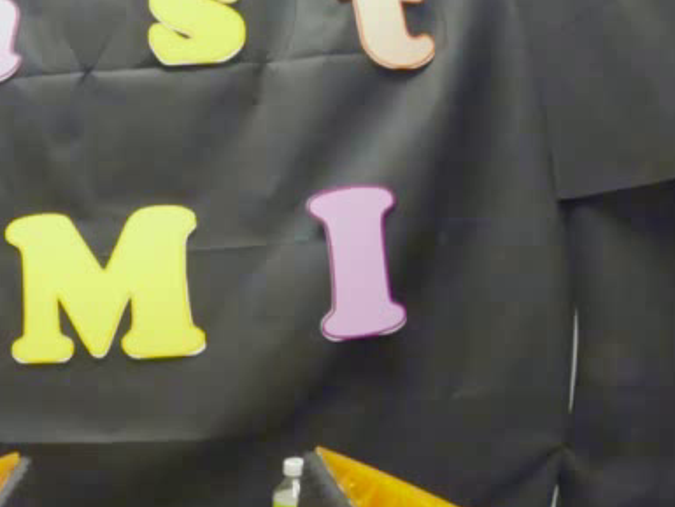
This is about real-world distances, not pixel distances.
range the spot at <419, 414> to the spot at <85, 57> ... 105.2 cm
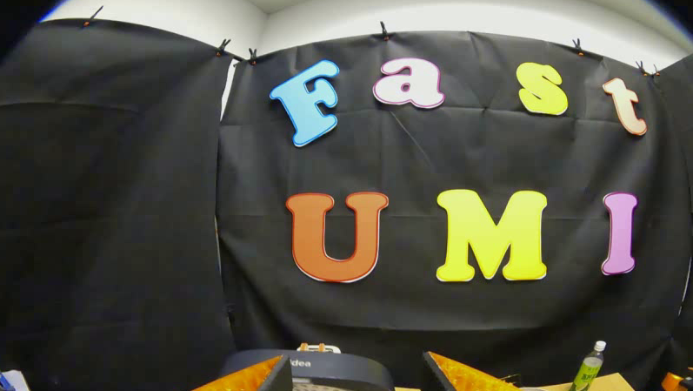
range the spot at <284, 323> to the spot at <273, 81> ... 96.3 cm
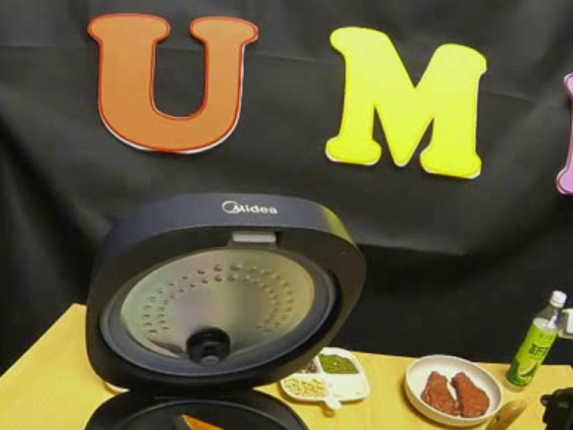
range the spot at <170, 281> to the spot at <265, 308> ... 8.8 cm
